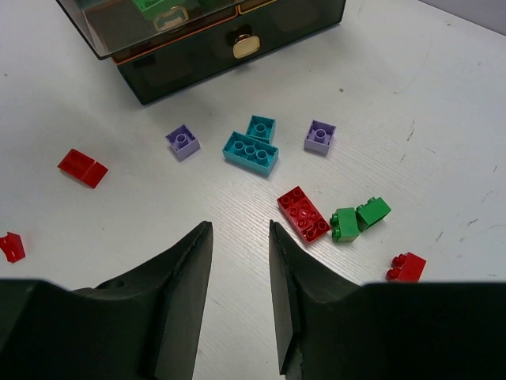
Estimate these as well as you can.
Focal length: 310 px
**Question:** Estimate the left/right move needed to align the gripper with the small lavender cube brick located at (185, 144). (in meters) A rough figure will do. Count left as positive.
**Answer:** 0.08

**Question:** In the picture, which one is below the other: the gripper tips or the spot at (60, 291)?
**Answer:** the spot at (60, 291)

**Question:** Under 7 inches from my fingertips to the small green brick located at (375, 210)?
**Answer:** no

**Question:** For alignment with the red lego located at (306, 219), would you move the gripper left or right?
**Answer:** right

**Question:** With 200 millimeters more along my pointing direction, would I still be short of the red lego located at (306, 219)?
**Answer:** no

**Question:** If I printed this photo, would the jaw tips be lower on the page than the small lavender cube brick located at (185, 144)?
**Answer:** yes

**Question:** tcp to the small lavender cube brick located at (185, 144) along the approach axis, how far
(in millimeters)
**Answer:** 223

